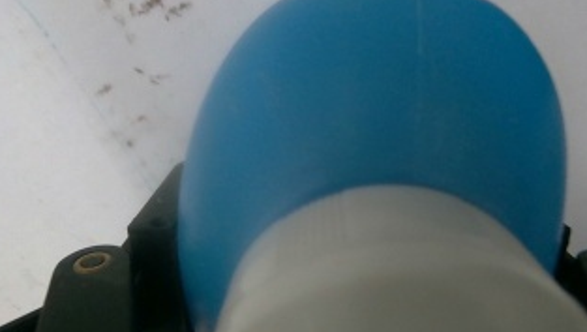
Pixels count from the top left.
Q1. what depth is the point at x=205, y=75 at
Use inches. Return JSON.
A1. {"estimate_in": 8.2}

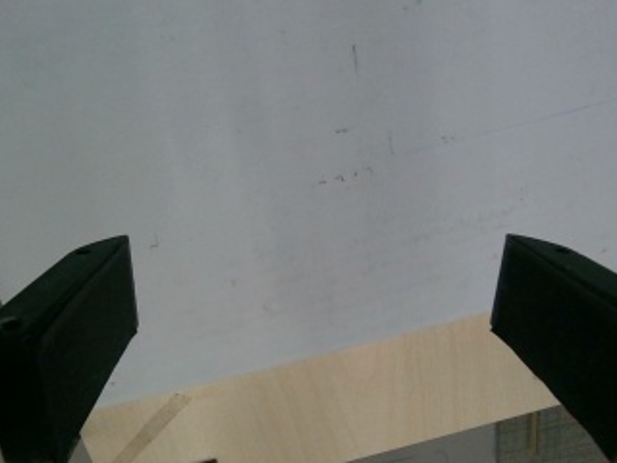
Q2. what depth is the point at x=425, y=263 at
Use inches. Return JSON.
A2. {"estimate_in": 11.1}

